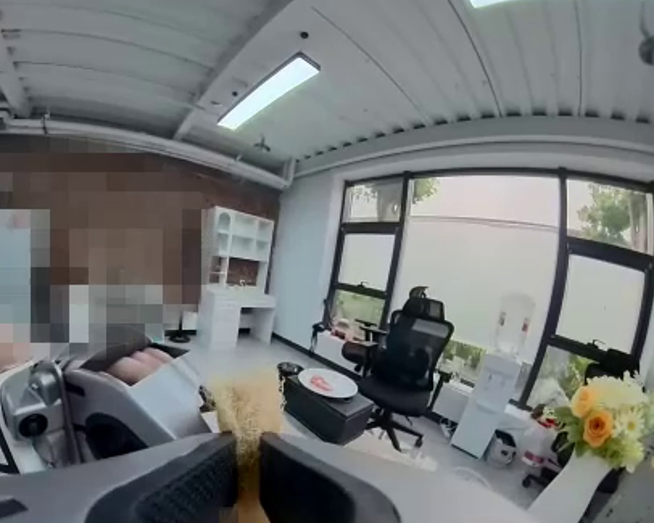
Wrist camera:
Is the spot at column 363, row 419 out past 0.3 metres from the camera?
yes

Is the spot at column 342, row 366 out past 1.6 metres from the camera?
yes

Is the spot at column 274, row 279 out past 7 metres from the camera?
no

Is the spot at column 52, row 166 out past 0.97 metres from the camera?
yes

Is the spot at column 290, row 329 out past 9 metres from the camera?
no

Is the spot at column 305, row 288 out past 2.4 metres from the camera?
yes

